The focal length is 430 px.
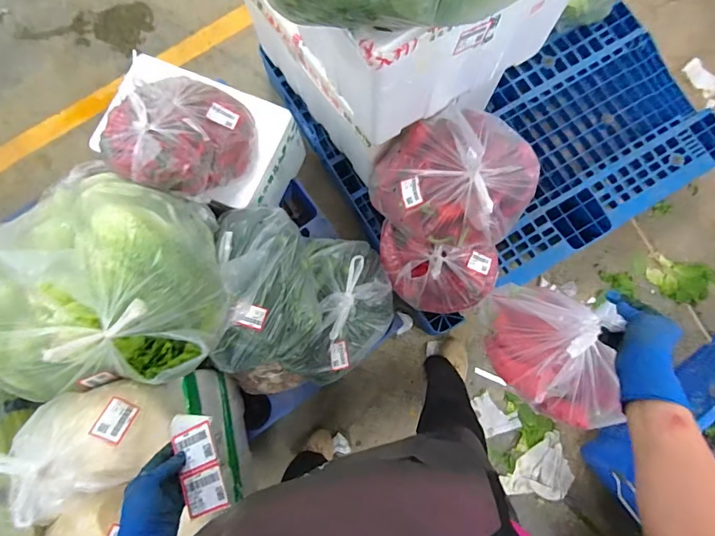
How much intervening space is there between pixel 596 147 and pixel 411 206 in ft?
2.465

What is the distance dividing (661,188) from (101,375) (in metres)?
1.529

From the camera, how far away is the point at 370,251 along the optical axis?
119.8cm

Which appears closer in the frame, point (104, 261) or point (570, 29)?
point (104, 261)

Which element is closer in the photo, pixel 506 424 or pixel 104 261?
pixel 104 261

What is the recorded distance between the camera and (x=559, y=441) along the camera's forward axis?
130.5 cm

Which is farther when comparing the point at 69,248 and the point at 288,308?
the point at 288,308

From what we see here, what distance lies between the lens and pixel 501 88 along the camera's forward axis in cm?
136.9

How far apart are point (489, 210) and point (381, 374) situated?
2.221 feet

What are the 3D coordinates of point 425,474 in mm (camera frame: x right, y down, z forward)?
(49, 149, 312)

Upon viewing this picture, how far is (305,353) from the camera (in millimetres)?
1066

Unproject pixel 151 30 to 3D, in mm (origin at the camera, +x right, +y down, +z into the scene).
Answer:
(-776, -894, 1633)

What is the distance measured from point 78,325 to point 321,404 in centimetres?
80.8

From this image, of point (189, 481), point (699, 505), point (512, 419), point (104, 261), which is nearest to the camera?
point (699, 505)

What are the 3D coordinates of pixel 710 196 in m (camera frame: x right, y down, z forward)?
(1.164, -0.235, 1.423)

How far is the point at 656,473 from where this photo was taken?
1.351 feet

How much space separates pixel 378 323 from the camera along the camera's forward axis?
115.3 cm

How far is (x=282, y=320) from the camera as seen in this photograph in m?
0.994

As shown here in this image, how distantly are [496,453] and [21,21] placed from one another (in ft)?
7.379

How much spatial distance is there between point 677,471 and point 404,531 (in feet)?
0.975

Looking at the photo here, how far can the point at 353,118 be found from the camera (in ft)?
3.264

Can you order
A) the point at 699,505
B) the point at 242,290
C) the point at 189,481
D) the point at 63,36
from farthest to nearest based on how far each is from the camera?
the point at 63,36
the point at 242,290
the point at 189,481
the point at 699,505

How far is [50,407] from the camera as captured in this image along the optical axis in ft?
2.376
